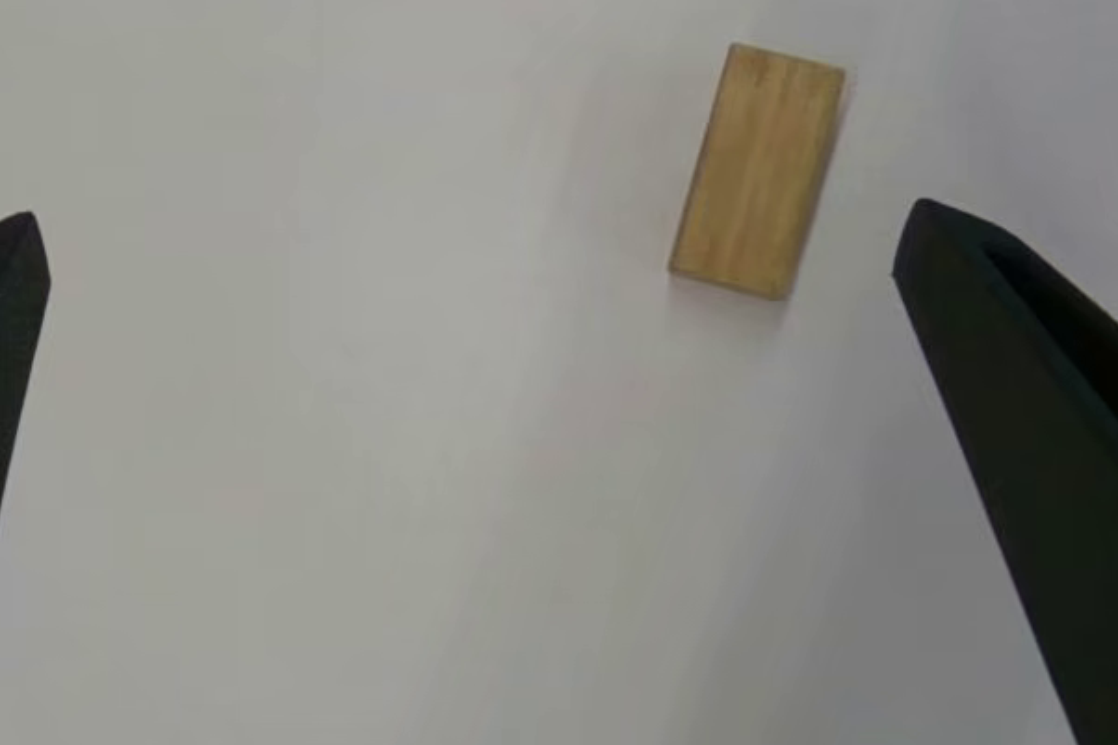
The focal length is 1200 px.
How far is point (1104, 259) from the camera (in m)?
0.309
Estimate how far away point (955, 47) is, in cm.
31.6
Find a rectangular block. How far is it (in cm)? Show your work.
Location: (756, 169)
Endpoints: (728, 289), (793, 56)
Apparent size = sqrt((793 - 728)^2 + (289 - 56)^2) = 242 px
Actual size: about 5.9 cm
Distance from the camera = focal length * actual size / apparent size = 1200 * 5.9 / 242 = 29.3 cm
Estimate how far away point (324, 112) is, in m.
0.352
